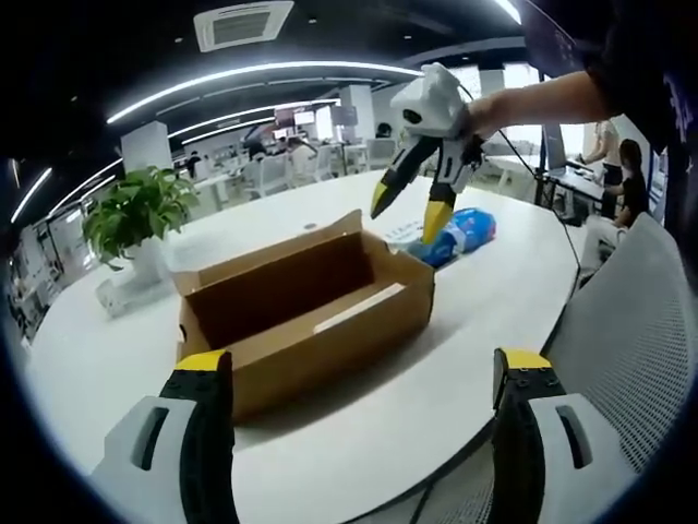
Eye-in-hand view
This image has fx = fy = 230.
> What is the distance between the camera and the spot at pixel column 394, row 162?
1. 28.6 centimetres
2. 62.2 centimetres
1
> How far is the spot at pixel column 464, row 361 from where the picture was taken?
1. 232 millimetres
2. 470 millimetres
1
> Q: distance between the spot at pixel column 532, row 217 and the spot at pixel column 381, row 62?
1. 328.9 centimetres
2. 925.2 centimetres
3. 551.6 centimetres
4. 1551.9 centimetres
3
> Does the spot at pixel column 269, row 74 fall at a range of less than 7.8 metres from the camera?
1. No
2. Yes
2
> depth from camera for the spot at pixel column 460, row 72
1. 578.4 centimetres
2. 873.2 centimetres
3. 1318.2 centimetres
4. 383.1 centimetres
4
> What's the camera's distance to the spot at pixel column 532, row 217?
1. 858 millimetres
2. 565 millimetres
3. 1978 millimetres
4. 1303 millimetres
2
